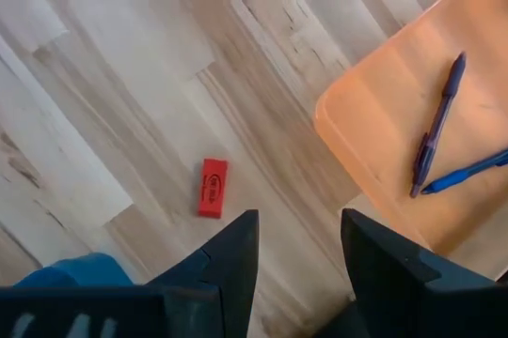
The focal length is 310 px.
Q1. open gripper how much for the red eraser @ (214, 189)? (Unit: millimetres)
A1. roughly 21 millimetres

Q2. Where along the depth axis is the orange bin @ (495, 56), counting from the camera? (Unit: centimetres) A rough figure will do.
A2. roughly 29 centimetres

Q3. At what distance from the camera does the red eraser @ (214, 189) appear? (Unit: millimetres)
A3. roughly 254 millimetres

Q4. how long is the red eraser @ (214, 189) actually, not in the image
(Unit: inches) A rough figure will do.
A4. roughly 2 inches

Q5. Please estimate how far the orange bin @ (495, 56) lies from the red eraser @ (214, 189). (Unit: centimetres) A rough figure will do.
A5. roughly 29 centimetres

